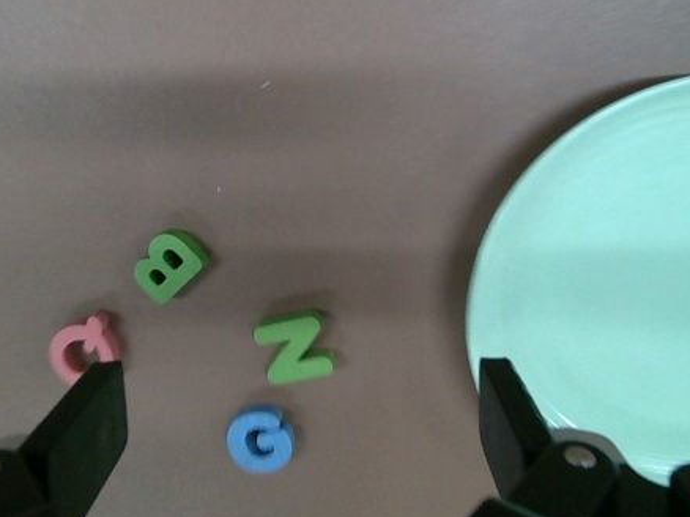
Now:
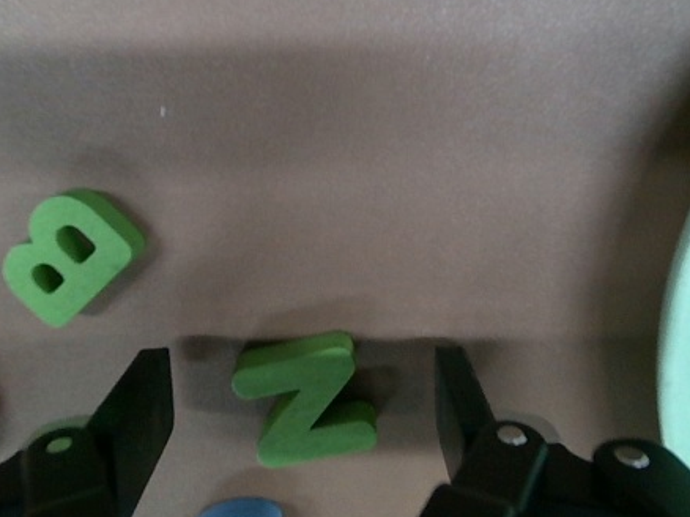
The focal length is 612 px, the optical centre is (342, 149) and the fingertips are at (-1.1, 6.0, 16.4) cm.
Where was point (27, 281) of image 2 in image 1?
[147, 278]
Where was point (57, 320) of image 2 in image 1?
[161, 300]
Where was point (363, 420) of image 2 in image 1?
[325, 356]
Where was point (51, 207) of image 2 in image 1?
[160, 239]
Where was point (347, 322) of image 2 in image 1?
[318, 302]
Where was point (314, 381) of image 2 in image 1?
[298, 334]
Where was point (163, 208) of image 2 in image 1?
[218, 240]
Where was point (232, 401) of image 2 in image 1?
[254, 346]
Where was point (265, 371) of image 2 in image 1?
[272, 328]
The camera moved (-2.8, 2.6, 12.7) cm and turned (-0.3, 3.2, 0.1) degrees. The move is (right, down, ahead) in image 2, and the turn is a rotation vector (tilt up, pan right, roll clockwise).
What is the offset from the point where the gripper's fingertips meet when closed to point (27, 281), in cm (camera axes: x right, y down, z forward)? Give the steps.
In image 1: (147, 278)
Lens distortion: small
Without the rotation = (147, 278) rotated by (0.3, -3.2, -0.1) degrees = (109, 278)
Disparity in x = 109 - 27 = 82 px
Pixels from centre = 109 - 342 = -233 px
Depth = (focal length * move right - pixels from centre * move ahead) / disparity = (612 * (-2.8) - (-233) * 12.7) / 82 = (-1713.6 - (-2959.1)) / 82 = 1245.5 / 82 = 15.2 cm
Right of the camera = (x - centre x) * depth / focal length = (27 - 342) * 15.2 / 612 = -7.8 cm
Down from the camera = (y - centre y) * depth / focal length = (281 - 149) * 15.2 / 612 = 3.3 cm
Offset = (right, down, depth) - fingertips = (-7.8, 3.3, 15.2) - (-1.1, 6.0, 16.4) = (-6.7, -2.7, -1.2) cm
Is that point where the fingertips would close? no
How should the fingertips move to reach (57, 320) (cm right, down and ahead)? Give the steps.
In image 1: (161, 300)
Lens distortion: small
Without the rotation = (161, 300) rotated by (0.3, -3.2, -0.1) degrees = (124, 300)
Disparity in x = 124 - 57 = 67 px
Pixels from centre = 124 - 342 = -218 px
Depth = (focal length * move right - pixels from centre * move ahead) / disparity = (612 * (-2.8) - (-218) * 12.7) / 67 = (-1713.6 - (-2768.6)) / 67 = 1055 / 67 = 15.7 cm
Right of the camera = (x - centre x) * depth / focal length = (57 - 342) * 15.7 / 612 = -7.3 cm
Down from the camera = (y - centre y) * depth / focal length = (320 - 149) * 15.7 / 612 = 4.4 cm
Offset = (right, down, depth) - fingertips = (-7.3, 4.4, 15.7) - (-1.1, 6.0, 16.4) = (-6.2, -1.6, -0.7) cm
Is that point where the fingertips would close? no
